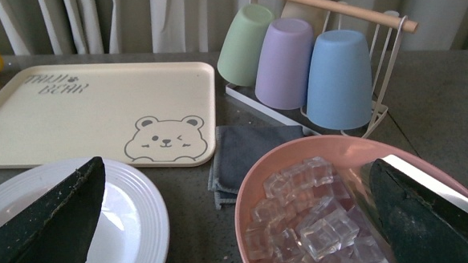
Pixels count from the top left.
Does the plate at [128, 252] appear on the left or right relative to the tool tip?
Left!
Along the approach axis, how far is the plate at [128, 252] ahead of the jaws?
It's 114 mm.
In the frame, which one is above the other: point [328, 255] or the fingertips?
The fingertips appear above point [328, 255] in the frame.
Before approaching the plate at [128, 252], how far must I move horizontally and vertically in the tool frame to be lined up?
Move the gripper 89 mm to the left and 215 mm down.
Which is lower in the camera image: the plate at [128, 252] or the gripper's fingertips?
The plate at [128, 252] is lower in the camera image.
